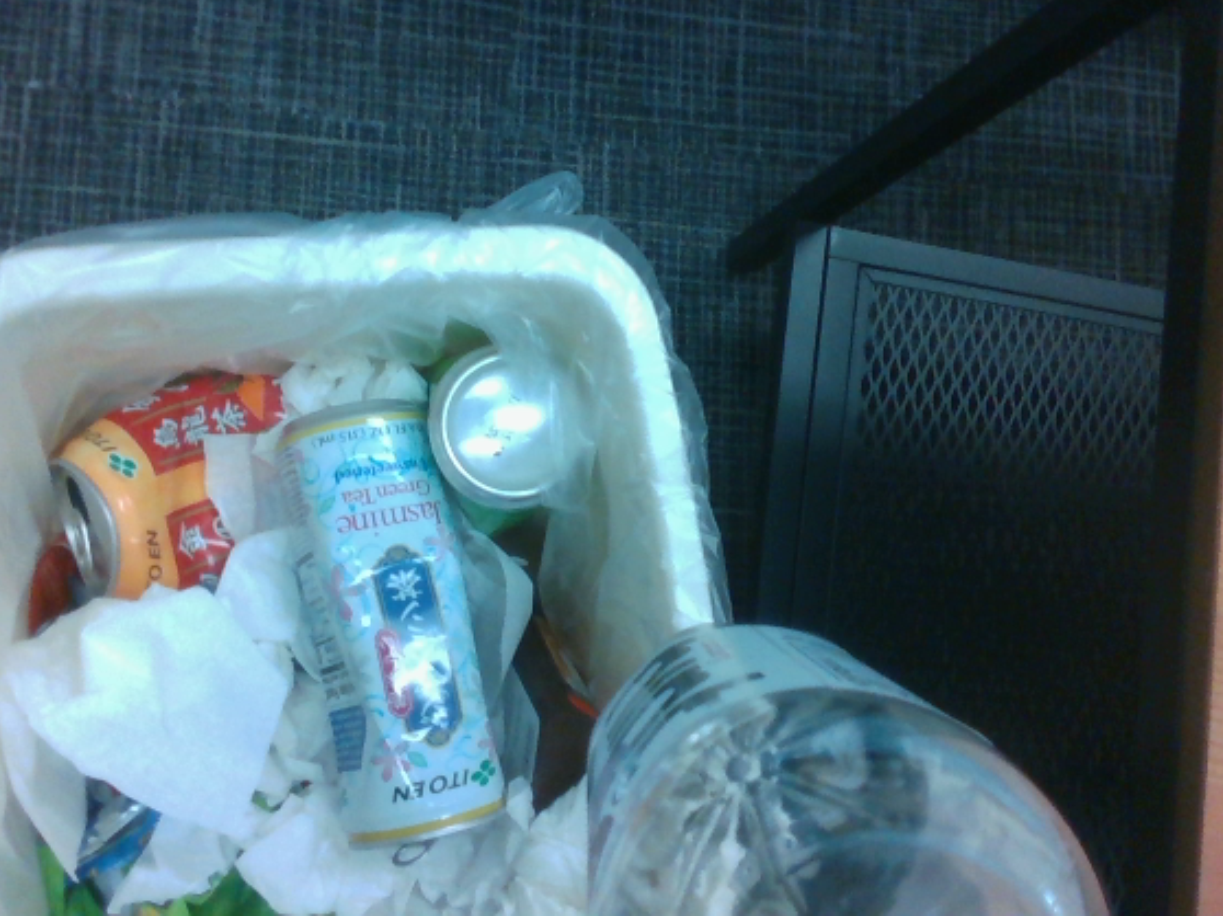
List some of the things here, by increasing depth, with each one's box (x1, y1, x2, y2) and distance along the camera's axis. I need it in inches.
1. light blue can: [278, 401, 504, 846]; 18.3 in
2. orange red can: [50, 373, 285, 598]; 18.8 in
3. black metal mesh cabinet: [758, 228, 1162, 905]; 28.9 in

